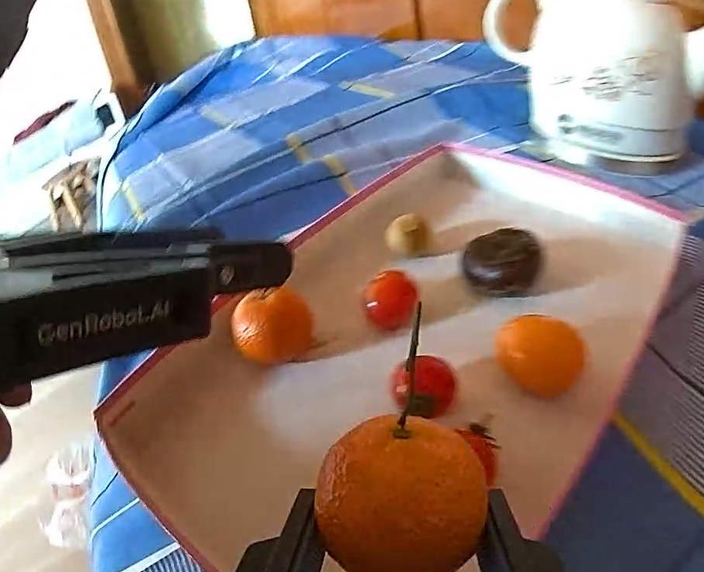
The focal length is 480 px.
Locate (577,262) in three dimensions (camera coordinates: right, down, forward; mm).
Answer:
(132, -18, 260)

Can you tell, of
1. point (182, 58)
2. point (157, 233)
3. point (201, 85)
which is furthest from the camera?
point (182, 58)

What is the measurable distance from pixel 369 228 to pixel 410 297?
87 millimetres

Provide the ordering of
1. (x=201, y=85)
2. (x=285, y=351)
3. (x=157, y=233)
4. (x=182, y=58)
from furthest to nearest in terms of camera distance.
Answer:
(x=182, y=58) → (x=201, y=85) → (x=285, y=351) → (x=157, y=233)

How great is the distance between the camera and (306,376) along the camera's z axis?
0.754ft

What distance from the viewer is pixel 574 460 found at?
0.168 meters

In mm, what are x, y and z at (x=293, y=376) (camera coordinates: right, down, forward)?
(-29, 44, 232)

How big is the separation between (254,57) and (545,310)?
0.794 meters

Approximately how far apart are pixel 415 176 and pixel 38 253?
0.256 meters

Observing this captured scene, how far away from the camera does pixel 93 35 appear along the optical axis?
2.045 metres

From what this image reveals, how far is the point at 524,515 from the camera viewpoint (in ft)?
0.506

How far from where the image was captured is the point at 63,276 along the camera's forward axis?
96 millimetres

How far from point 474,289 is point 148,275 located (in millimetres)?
191

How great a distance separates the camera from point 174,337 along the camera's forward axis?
11.1cm

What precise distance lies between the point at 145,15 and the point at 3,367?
4.431 metres

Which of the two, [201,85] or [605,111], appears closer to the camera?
[605,111]

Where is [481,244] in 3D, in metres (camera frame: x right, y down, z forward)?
(0.069, -0.023, 0.250)

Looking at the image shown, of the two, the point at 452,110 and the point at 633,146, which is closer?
the point at 633,146

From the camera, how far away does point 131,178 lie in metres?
0.531

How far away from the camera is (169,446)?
0.698 feet

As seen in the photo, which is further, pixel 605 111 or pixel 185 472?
pixel 605 111

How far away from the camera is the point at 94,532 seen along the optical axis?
21.0 centimetres

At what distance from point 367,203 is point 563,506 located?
0.219 meters
